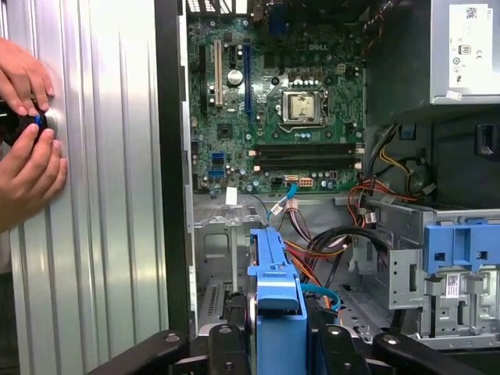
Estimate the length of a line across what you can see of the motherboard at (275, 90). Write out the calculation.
True span ≈ 22.1 cm
Endpoints: (275, 33), (277, 192)
Apparent span = √((277 - 275)² + (192 - 33)²) = 159 px
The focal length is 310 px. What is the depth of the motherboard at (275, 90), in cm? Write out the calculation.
Distance = focal length × true span / apparent span = 310 × 22.1 / 159 = 43.1 cm
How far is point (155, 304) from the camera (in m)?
0.464
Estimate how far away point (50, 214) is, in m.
0.449
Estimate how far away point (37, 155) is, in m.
0.401
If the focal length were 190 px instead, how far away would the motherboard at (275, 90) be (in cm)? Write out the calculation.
Distance = focal length × true span / apparent span = 190 × 22.1 / 159 = 26.4 cm
